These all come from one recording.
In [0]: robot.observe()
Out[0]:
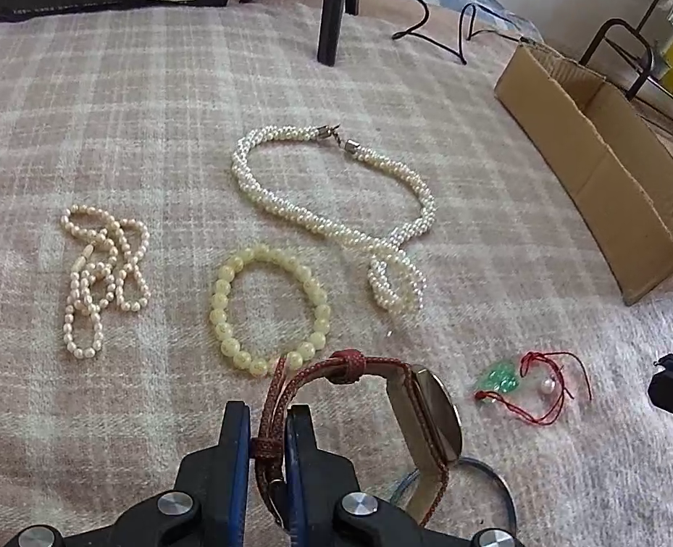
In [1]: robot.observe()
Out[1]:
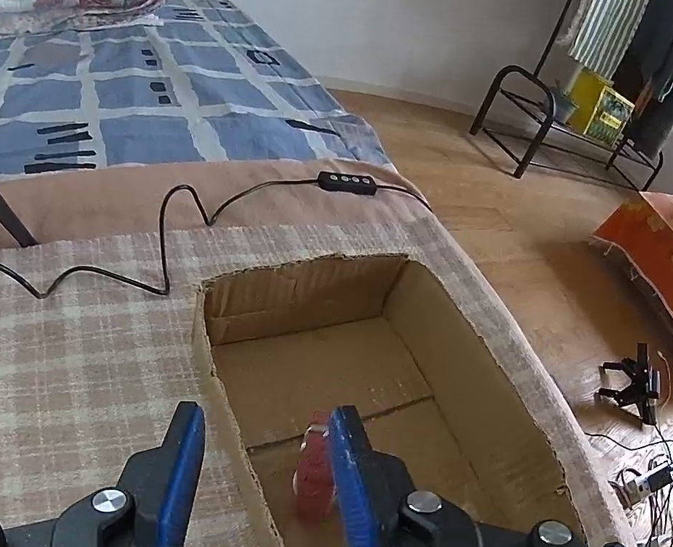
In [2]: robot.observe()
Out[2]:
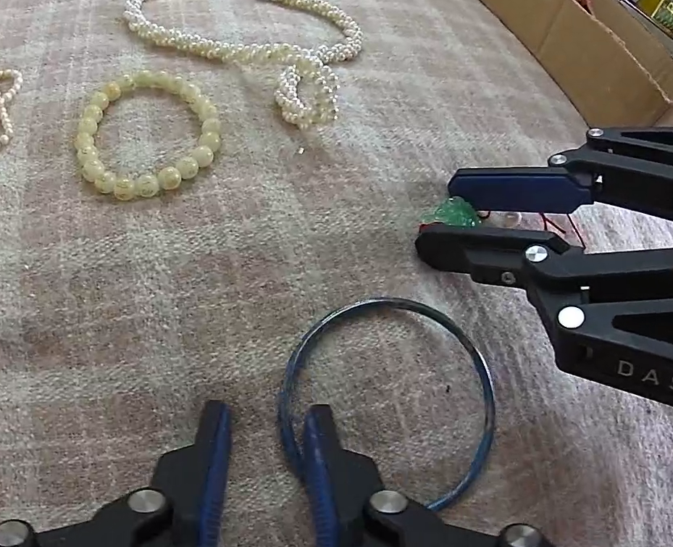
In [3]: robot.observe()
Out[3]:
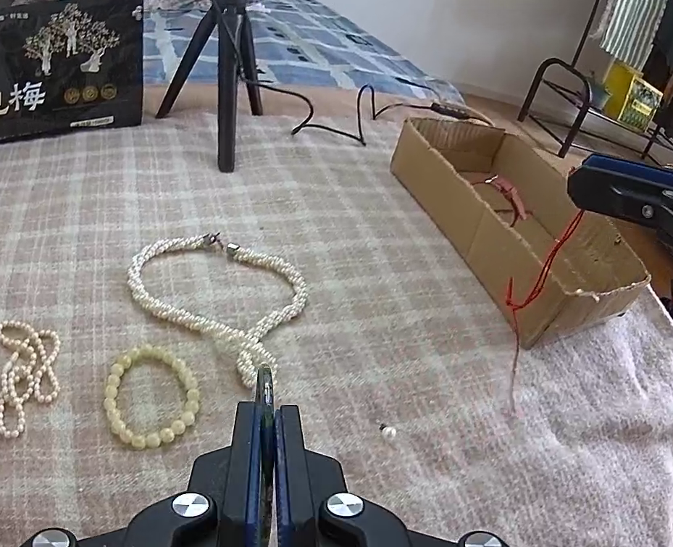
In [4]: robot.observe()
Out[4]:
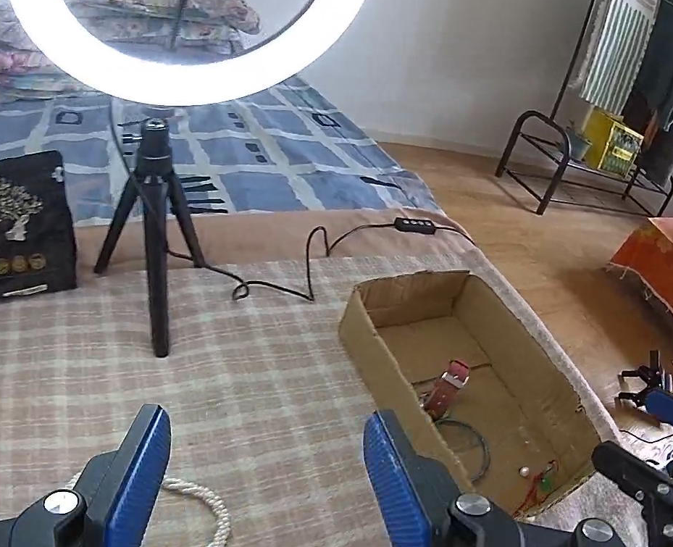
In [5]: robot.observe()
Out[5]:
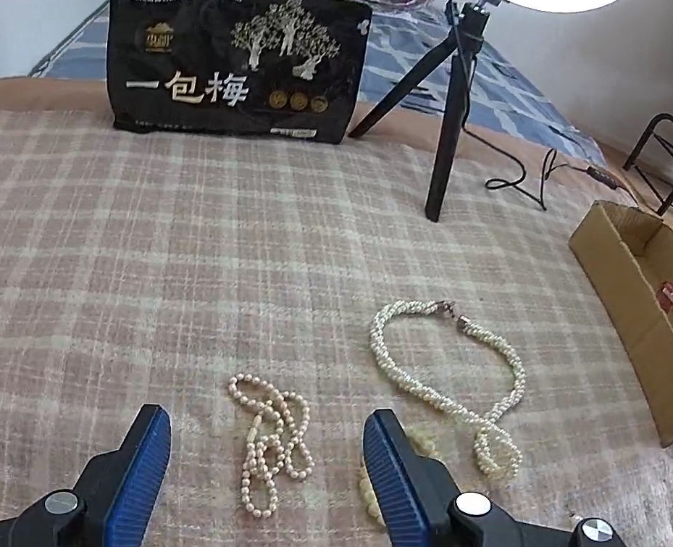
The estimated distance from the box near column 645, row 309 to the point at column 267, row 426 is 35.1 cm.
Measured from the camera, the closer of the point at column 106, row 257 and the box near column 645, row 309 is the point at column 106, row 257.
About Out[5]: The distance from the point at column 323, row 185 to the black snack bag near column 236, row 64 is 13.5 cm.
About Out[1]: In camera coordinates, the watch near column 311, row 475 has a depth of 21.1 cm.
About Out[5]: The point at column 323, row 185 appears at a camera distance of 39.2 cm.
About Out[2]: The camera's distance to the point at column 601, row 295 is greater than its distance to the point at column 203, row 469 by 3.2 cm.
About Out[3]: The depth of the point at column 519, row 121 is 193.1 cm.
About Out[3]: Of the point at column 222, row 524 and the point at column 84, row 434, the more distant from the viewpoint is the point at column 84, row 434.
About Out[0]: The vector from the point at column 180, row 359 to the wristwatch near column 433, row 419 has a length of 10.7 cm.
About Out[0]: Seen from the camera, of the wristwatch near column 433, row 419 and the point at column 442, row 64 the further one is the point at column 442, row 64.
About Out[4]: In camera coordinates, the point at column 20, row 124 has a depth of 69.5 cm.
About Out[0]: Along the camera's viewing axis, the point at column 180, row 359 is 17.2 cm out.
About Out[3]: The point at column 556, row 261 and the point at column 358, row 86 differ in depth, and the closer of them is the point at column 556, row 261.
